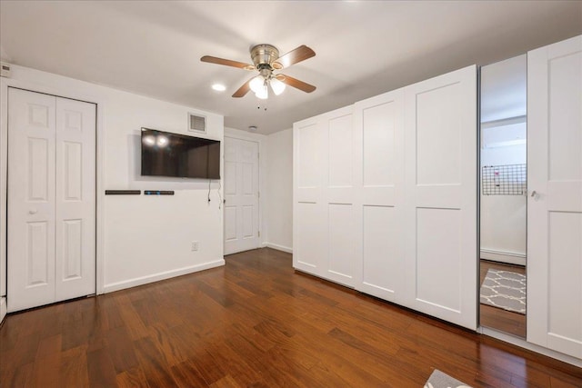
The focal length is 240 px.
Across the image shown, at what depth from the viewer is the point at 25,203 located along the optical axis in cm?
242

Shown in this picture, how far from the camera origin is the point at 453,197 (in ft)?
6.87

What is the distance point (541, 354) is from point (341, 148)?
2480 millimetres

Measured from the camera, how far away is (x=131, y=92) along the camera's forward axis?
301cm

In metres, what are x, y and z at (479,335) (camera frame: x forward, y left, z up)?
(1.96, -1.57, -1.18)

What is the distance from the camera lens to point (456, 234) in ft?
6.83

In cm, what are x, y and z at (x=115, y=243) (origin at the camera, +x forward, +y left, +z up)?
(292, 216, -62)

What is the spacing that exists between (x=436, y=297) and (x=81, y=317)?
134 inches

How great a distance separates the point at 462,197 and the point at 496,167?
386mm

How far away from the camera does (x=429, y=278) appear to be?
7.34ft

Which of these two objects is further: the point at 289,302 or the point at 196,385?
the point at 289,302

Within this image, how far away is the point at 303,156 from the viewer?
3.49 meters

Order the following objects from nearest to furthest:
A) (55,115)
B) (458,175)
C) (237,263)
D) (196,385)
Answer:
(196,385) → (458,175) → (55,115) → (237,263)

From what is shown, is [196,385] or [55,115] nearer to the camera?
[196,385]

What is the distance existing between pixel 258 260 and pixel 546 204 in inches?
144

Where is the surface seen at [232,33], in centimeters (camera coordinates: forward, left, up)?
(189, 47, 129)

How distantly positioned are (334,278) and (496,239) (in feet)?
5.77

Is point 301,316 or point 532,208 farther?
point 301,316

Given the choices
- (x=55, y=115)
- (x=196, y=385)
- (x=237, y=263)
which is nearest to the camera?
(x=196, y=385)

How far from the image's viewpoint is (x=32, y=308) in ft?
8.02

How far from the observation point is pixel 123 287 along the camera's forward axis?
2.95 meters

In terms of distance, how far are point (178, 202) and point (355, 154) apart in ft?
8.36

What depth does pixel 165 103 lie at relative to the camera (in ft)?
10.9
